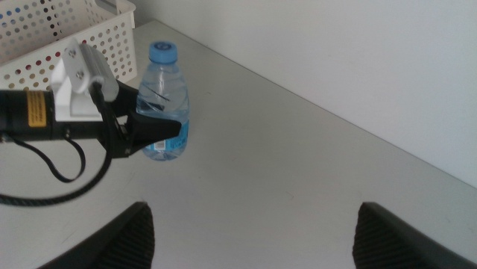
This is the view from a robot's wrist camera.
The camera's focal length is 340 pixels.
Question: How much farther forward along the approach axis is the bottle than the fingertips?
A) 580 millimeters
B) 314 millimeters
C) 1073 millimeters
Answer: B

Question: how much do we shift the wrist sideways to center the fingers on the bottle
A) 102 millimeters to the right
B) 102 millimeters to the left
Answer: B

